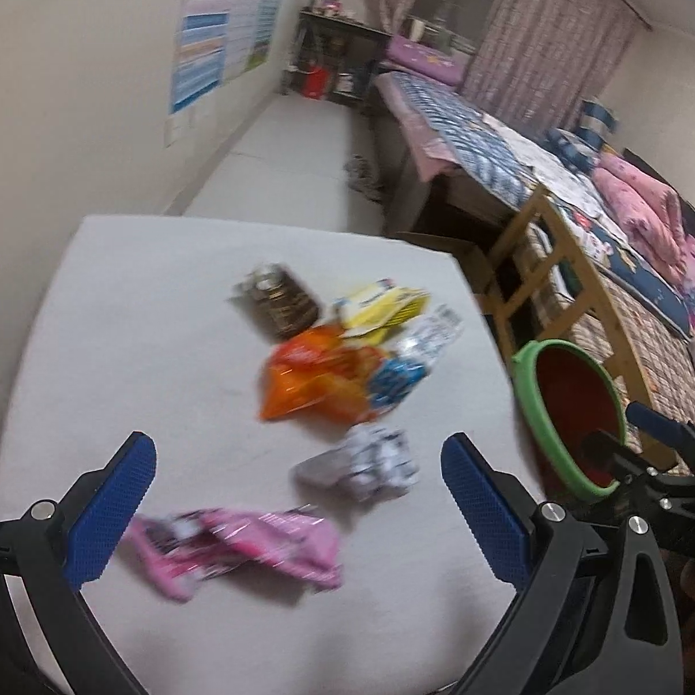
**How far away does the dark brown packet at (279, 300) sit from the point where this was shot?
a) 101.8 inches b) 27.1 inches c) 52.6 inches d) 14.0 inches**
d) 14.0 inches

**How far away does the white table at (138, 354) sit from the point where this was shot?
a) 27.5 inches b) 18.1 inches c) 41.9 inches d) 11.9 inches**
d) 11.9 inches

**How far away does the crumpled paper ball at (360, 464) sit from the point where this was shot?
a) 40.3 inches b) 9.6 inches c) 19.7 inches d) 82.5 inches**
b) 9.6 inches

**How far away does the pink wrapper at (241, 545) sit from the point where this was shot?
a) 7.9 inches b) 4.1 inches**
a) 7.9 inches

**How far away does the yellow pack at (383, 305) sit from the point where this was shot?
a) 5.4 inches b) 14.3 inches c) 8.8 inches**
b) 14.3 inches

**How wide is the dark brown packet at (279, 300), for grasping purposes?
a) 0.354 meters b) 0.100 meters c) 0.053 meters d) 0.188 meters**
c) 0.053 meters

